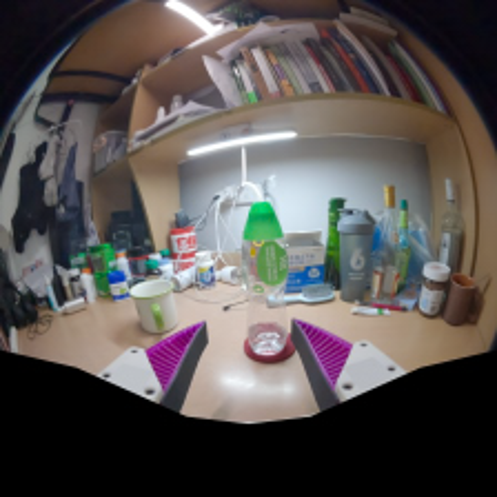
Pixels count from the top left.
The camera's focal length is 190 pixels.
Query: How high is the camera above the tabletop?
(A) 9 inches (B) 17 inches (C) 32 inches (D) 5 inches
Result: A
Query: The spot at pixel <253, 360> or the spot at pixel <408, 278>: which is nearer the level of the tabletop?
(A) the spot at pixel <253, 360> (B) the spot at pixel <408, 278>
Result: A
